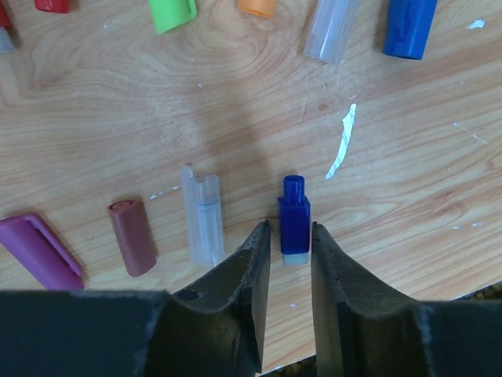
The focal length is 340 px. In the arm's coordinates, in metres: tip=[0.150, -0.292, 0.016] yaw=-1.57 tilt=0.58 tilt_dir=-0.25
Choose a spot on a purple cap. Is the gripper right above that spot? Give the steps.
Purple cap: at (21, 232)
Going straight down, the gripper lands at: (291, 231)
Offset right in the picture ≈ -0.104 m
Offset up in the picture ≈ 0.007 m
Picture right, in the arm's axes = (cos(yaw), sin(yaw)) = (cos(-1.57), sin(-1.57)) = (0.001, -1.000)
Picture up, in the arm's axes = (-sin(yaw), cos(yaw)) = (1.000, 0.001)
Move = offset right * picture right + offset up * picture up = -0.104 * (0.001, -1.000) + 0.007 * (1.000, 0.001) = (0.007, 0.104) m
New position = tip + move = (0.150, -0.292) + (0.007, 0.104) = (0.157, -0.188) m
Length of the move = sqrt(0.007^2 + 0.104^2) = 0.104 m
Lined up (within 0.02 m)? 0.104 >= 0.02, so no
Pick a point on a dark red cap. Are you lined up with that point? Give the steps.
Dark red cap: at (128, 215)
Going straight down, the gripper lands at: (291, 231)
Offset right in the picture ≈ -0.066 m
Offset up in the picture ≈ 0.011 m
Picture right, in the arm's axes = (cos(yaw), sin(yaw)) = (cos(-1.57), sin(-1.57)) = (0.001, -1.000)
Picture up, in the arm's axes = (-sin(yaw), cos(yaw)) = (1.000, 0.001)
Move = offset right * picture right + offset up * picture up = -0.066 * (0.001, -1.000) + 0.011 * (1.000, 0.001) = (0.011, 0.066) m
New position = tip + move = (0.150, -0.292) + (0.011, 0.066) = (0.161, -0.226) m
Length of the move = sqrt(0.011^2 + 0.066^2) = 0.067 m
Lined up (within 0.02 m)? 0.067 >= 0.02, so no
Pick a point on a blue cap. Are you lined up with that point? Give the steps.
Blue cap: at (414, 31)
Going straight down, the gripper lands at: (291, 231)
Offset right in the picture ≈ 0.042 m
Offset up in the picture ≈ 0.081 m
Picture right, in the arm's axes = (cos(yaw), sin(yaw)) = (cos(-1.57), sin(-1.57)) = (0.001, -1.000)
Picture up, in the arm's axes = (-sin(yaw), cos(yaw)) = (1.000, 0.001)
Move = offset right * picture right + offset up * picture up = 0.042 * (0.001, -1.000) + 0.081 * (1.000, 0.001) = (0.081, -0.042) m
New position = tip + move = (0.150, -0.292) + (0.081, -0.042) = (0.231, -0.334) m
Length of the move = sqrt(0.081^2 + (-0.042)^2) = 0.091 m
Lined up (within 0.02 m)? 0.091 >= 0.02, so no
